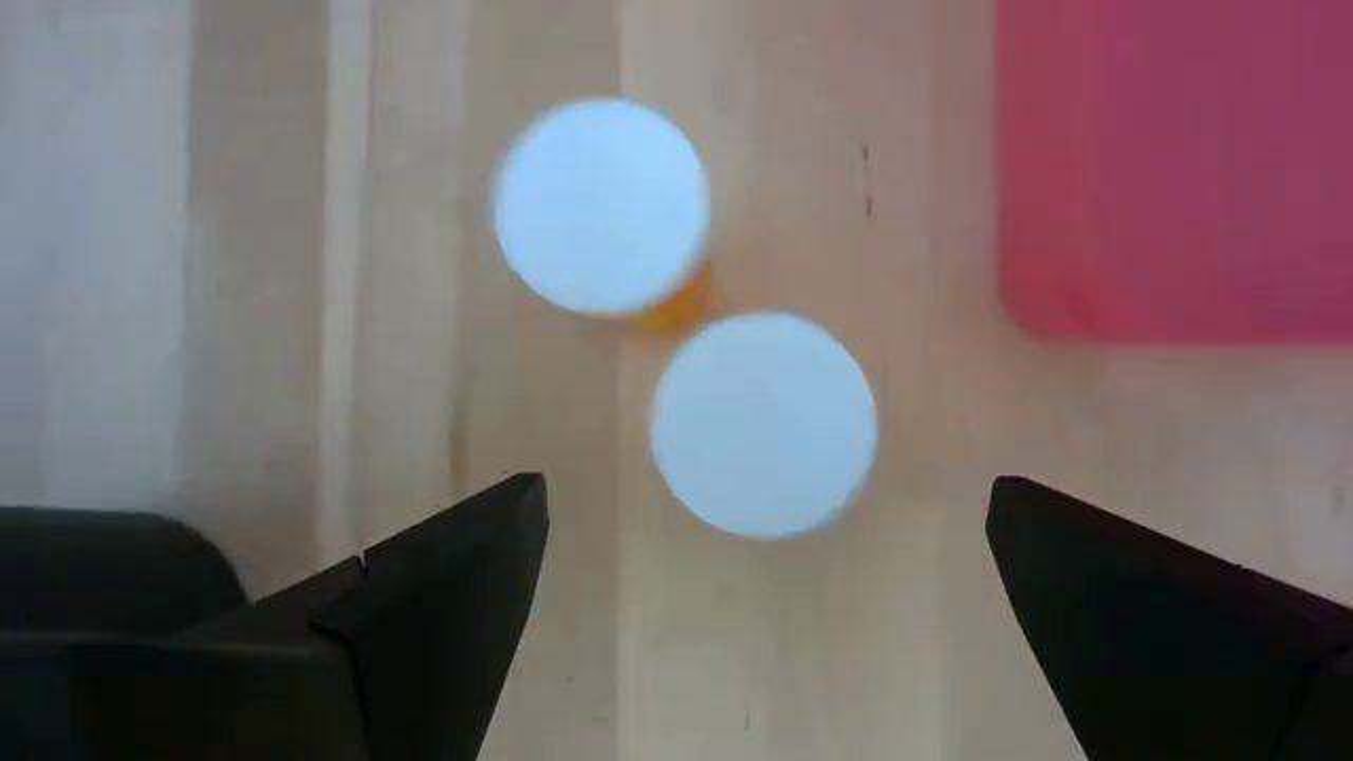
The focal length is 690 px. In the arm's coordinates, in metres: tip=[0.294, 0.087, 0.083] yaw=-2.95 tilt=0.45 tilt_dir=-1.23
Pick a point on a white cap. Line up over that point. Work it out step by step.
White cap: pixel (764, 415)
Spot straight below the gripper: (743, 495)
Error right in the picture: about 0.004 m
Error up in the picture: about 0.016 m
Picture right, in the arm's axes = (cos(yaw), sin(yaw)) = (cos(-2.95), sin(-2.95)) = (-0.982, -0.190)
Picture up, in the arm's axes = (-sin(yaw), cos(yaw)) = (0.190, -0.982)
Move = error right * picture right + error up * picture up = 0.004 * (-0.982, -0.190) + 0.016 * (0.190, -0.982) = (-0.001, -0.016) m
Target = tip + move = (0.294, 0.087) + (-0.001, -0.016) = (0.293, 0.071) m
Length of the move = sqrt((-0.001)^2 + (-0.016)^2) = 0.016 m
Lined up before moving (within 0.02 m)? 0.016 < 0.02, so yes
